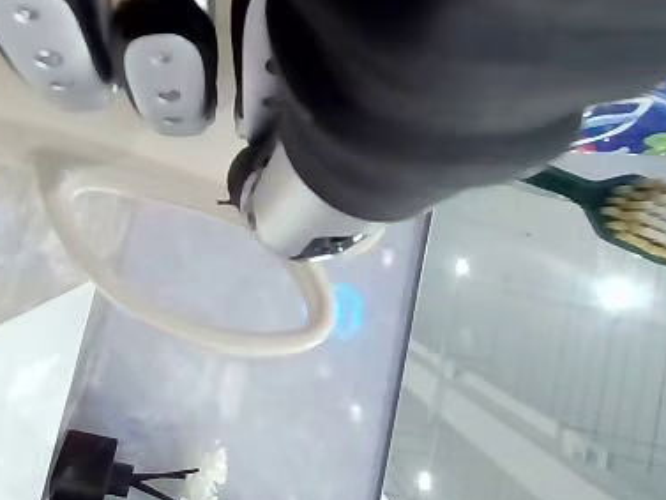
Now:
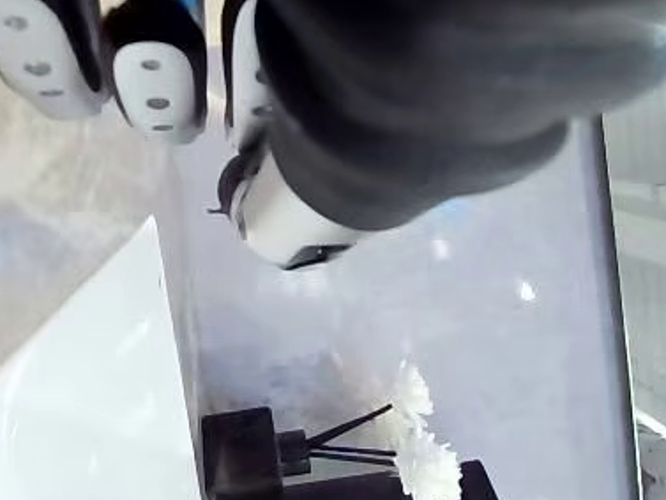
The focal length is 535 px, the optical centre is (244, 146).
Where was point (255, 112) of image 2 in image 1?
moved
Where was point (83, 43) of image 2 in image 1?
on the gripper
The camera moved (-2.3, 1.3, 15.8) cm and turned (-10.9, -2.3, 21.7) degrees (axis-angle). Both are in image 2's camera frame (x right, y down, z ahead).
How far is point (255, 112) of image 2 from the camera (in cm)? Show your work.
Same point in image 1: it moved, so can't triangulate
Estimated depth ~ 9.8 cm
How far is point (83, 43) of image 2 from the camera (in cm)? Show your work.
Same point in image 1: it moves with the camera, so can't triangulate
Estimated depth ~ 10.3 cm
